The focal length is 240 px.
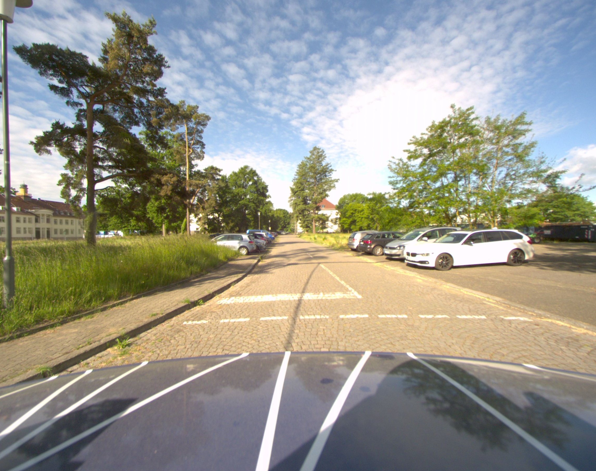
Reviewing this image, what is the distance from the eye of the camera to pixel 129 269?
6.01 metres

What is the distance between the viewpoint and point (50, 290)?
4.68 m

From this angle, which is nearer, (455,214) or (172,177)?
(172,177)

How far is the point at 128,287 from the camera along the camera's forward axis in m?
5.74

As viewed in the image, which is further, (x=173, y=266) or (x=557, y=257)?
(x=557, y=257)

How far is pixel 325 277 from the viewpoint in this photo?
8615 millimetres

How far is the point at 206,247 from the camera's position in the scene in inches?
452

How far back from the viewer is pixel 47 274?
18.3 ft

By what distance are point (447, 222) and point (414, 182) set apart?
4056 mm

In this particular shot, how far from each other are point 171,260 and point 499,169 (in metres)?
25.9

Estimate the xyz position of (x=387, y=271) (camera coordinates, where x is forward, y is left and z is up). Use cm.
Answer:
(1029, -376, -155)

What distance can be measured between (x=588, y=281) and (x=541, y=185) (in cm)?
1375

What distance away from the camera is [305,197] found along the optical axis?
261 ft

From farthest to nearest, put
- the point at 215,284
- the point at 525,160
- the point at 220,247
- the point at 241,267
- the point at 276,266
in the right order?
the point at 525,160 → the point at 220,247 → the point at 276,266 → the point at 241,267 → the point at 215,284

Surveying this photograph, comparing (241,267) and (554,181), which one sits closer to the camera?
(241,267)

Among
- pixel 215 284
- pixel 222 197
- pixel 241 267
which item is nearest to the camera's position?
pixel 215 284

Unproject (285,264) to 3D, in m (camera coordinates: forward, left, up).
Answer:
(12.32, 0.71, -1.48)

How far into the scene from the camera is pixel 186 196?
16909mm

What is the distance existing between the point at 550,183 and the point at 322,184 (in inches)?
2531

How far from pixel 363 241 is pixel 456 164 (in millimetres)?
7991

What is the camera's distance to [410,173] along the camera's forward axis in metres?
19.3

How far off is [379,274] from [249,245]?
29.4ft

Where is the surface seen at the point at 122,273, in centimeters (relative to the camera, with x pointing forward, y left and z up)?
(627, 479, -102)
